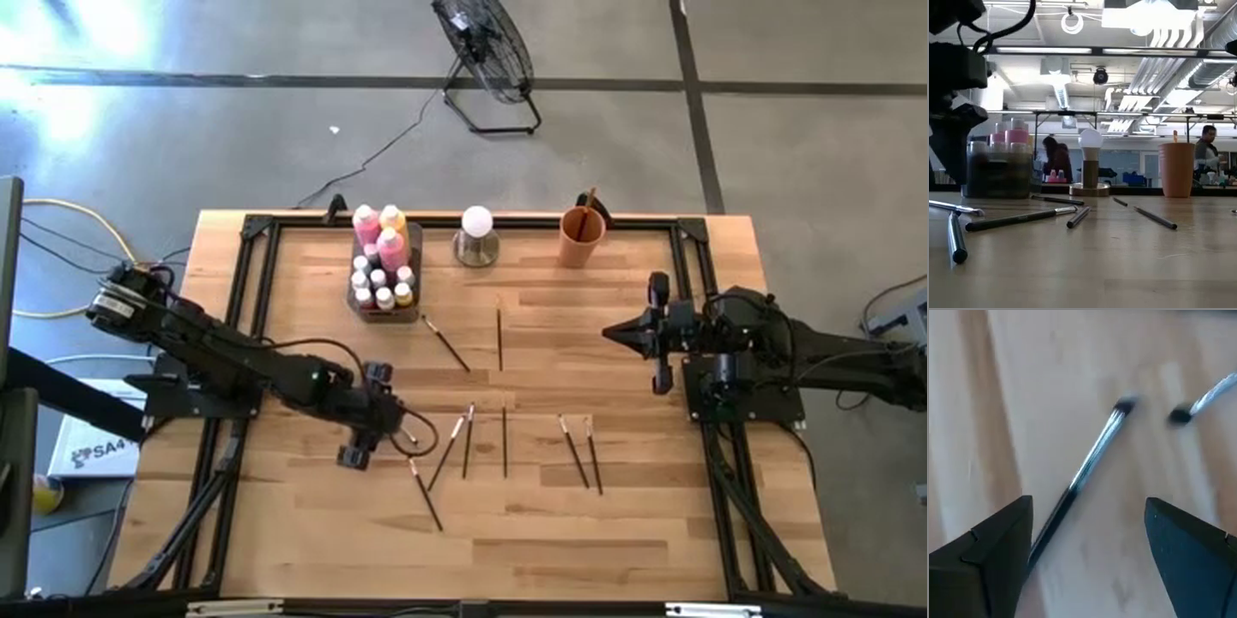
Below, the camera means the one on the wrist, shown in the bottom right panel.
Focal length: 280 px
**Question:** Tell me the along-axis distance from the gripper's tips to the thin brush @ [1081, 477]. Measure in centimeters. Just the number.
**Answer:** 3.0

